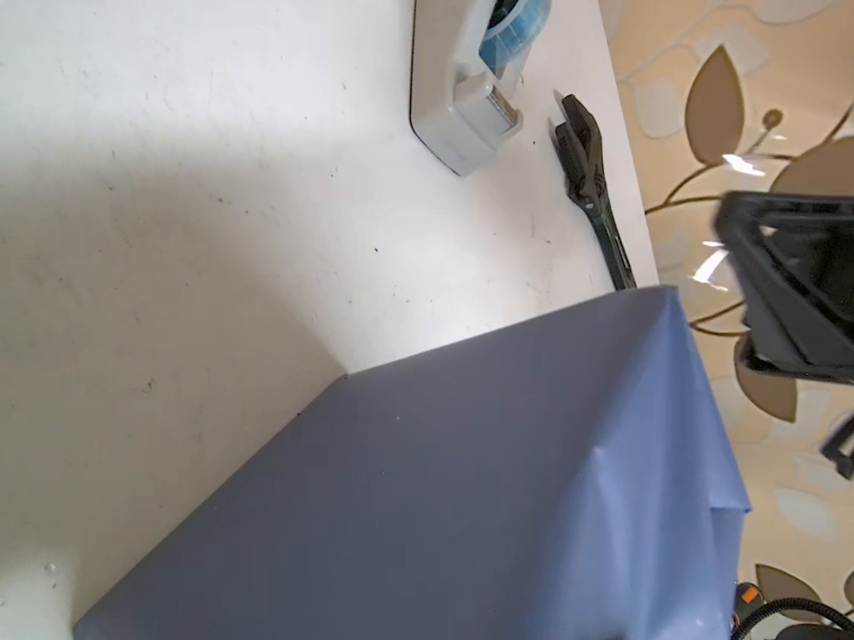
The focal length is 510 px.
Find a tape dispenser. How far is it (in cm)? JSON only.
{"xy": [481, 10], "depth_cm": 26.7}
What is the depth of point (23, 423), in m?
0.136
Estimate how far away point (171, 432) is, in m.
0.163
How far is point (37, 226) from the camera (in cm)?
14.2
